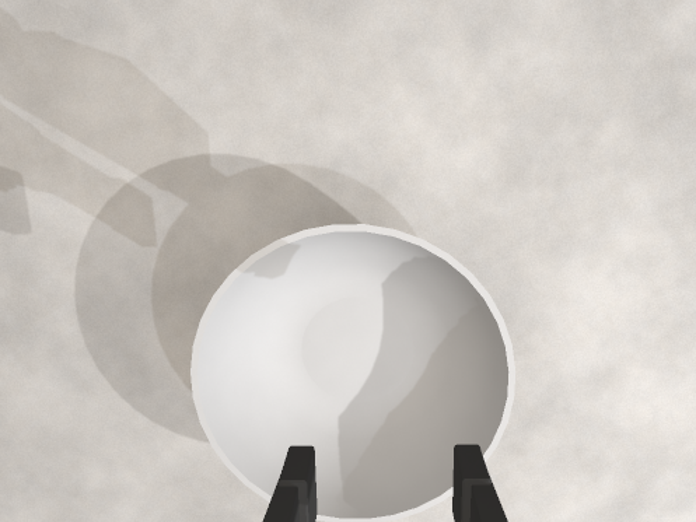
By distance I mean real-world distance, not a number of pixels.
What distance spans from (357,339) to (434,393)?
48 millimetres

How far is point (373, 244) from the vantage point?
0.763 ft

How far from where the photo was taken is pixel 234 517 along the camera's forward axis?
11.70 inches

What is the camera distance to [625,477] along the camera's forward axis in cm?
27.6

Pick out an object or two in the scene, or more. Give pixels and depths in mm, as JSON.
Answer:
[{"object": "bowl", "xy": [353, 368], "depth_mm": 269}]

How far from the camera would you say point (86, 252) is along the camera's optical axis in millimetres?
270

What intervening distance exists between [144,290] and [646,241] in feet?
0.819

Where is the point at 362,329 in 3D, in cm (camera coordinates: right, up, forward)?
(0.7, -3.5, 26.4)

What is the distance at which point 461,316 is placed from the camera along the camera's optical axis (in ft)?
0.798

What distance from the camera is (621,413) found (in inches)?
10.56

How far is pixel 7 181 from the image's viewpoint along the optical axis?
0.266 m

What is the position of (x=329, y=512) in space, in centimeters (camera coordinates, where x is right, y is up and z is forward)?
(-0.8, -11.8, 24.5)

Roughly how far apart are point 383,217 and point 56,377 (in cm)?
19.1

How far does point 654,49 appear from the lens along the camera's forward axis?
0.758 ft

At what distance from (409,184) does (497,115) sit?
0.051 metres
